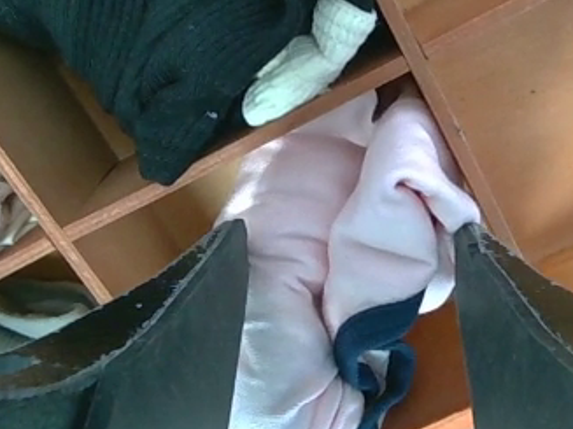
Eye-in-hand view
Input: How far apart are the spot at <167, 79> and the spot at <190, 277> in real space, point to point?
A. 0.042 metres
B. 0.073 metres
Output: A.
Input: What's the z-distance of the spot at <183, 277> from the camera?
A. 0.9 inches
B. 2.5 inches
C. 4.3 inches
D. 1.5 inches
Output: C.
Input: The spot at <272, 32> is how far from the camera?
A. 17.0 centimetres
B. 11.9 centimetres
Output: B.
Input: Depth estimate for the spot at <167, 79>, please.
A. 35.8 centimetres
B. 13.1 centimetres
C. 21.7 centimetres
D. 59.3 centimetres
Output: B.
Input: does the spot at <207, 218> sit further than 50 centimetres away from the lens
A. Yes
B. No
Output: B.
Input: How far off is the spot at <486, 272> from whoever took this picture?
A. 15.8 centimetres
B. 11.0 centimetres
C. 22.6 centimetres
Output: B.
